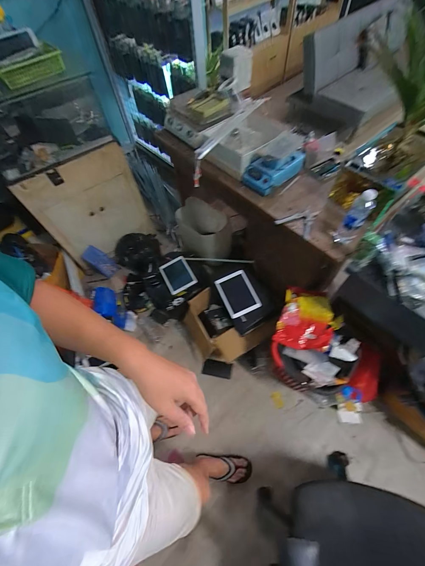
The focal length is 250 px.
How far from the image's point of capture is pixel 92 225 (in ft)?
5.08

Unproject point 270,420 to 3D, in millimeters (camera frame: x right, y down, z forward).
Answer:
(296, 705, 1264)

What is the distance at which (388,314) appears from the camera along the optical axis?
1.05 meters

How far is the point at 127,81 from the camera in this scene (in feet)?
6.70

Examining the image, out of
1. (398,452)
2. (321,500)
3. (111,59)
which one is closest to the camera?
(321,500)

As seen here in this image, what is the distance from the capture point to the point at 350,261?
0.85 metres

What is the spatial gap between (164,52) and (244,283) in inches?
57.86

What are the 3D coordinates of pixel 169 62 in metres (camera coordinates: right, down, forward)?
(-0.266, -1.353, 1.513)

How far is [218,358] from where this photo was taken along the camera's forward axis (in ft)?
4.62

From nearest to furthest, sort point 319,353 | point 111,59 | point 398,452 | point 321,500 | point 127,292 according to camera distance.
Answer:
point 321,500
point 319,353
point 398,452
point 127,292
point 111,59

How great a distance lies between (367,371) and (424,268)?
23.88 inches

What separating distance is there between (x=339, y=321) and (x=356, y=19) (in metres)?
2.34

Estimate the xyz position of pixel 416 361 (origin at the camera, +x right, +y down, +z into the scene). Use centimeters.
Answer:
(88.3, 34.1, 107.0)

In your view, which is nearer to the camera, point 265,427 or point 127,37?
point 265,427

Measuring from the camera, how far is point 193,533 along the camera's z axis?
3.544ft

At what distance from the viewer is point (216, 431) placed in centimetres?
126.9

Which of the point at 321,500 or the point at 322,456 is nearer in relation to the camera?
the point at 321,500

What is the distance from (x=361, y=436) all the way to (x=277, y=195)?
123.9cm

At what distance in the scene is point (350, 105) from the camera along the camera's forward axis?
2.00 m

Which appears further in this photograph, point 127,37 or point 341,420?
point 127,37

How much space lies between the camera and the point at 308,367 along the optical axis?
1.03 meters

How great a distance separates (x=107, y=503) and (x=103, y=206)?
4.885 feet

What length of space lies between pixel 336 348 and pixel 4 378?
3.692 ft
